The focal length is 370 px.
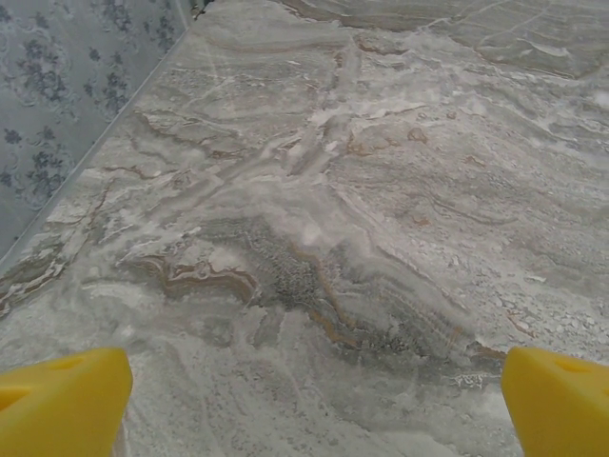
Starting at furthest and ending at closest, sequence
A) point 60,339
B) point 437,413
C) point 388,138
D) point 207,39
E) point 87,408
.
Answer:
point 207,39
point 388,138
point 60,339
point 437,413
point 87,408

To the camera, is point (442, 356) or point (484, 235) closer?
point (442, 356)

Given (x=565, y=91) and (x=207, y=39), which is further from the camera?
(x=207, y=39)

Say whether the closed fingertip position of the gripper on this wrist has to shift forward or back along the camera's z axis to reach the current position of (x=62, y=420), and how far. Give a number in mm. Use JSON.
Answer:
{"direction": "back", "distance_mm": 22}

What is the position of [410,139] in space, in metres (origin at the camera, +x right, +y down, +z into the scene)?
(0.072, -0.063, 0.263)

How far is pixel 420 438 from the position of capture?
15.9 centimetres

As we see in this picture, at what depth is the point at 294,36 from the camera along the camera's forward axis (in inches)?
14.06

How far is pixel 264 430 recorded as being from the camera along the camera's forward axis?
6.57 inches

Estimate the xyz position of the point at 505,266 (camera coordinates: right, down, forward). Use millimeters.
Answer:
(107, 20, 201)

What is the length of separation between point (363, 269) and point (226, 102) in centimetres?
18.9

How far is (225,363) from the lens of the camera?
186 mm

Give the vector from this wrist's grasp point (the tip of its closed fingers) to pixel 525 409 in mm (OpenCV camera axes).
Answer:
(48, 6, -9)

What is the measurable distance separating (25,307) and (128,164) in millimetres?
116

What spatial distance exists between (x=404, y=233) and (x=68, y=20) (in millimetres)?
337

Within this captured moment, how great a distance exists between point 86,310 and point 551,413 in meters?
0.221

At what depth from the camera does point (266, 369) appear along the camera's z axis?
0.182 m

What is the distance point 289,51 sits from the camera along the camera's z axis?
342mm

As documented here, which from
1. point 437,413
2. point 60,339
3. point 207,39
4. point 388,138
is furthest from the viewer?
point 207,39

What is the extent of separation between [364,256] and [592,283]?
0.118m

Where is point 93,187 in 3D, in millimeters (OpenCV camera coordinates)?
(-154, -30, 265)

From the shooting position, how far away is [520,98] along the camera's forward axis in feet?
0.912

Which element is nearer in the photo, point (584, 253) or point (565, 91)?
point (584, 253)

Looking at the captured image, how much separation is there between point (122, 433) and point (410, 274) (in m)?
0.162

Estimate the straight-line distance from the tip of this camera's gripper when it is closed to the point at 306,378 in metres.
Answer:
0.092

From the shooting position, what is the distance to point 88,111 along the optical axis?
1.162 feet

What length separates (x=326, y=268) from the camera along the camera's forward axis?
21.1 cm

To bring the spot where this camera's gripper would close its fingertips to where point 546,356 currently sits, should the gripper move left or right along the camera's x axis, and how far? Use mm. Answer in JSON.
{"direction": "right", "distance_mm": 52}
